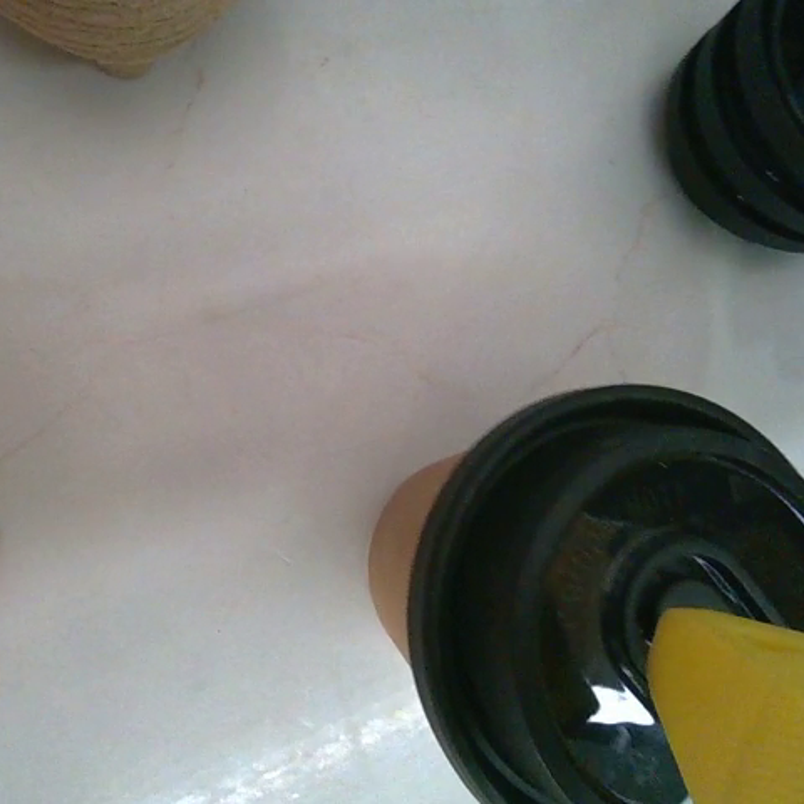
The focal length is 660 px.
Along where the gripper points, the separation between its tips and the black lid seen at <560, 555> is 1.6 centimeters.
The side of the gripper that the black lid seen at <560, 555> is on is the right.
